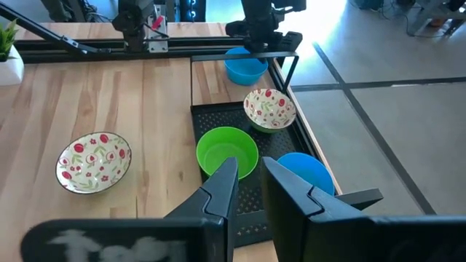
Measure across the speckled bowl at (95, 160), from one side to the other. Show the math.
Physical size ~ 10.9 cm
Edge pixels: (93, 133), (93, 193)
Size in pixels = 193 - 133 = 60 px
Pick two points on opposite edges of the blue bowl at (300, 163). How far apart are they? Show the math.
Physical size ~ 9.7 cm
Edge pixels: (287, 154), (332, 184)
Size in pixels = sqrt((332 - 287)**2 + (184 - 154)**2) = 54 px
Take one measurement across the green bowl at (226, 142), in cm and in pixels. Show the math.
Physical size ~ 11.9 cm
Edge pixels: (196, 148), (258, 156)
Size in pixels = sqrt((258 - 196)**2 + (156 - 148)**2) = 63 px
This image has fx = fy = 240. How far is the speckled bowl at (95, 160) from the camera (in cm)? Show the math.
Depth = focal length * physical size / size in pixels = 240 * 10.9 / 60 = 43.6 cm
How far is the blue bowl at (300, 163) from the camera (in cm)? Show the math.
Depth = focal length * physical size / size in pixels = 240 * 9.7 / 54 = 43.1 cm
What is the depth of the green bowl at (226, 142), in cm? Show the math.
Depth = focal length * physical size / size in pixels = 240 * 11.9 / 63 = 45.3 cm
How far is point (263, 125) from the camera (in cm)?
54.1
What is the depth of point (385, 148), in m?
1.671
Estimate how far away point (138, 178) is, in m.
0.453
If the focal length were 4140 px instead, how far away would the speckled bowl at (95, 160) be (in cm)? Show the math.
Depth = focal length * physical size / size in pixels = 4140 * 10.9 / 60 = 752.1 cm
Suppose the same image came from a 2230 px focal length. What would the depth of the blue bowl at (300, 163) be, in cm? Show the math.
Depth = focal length * physical size / size in pixels = 2230 * 9.7 / 54 = 400.6 cm
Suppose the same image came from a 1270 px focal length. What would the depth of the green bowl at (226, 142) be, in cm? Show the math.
Depth = focal length * physical size / size in pixels = 1270 * 11.9 / 63 = 239.9 cm
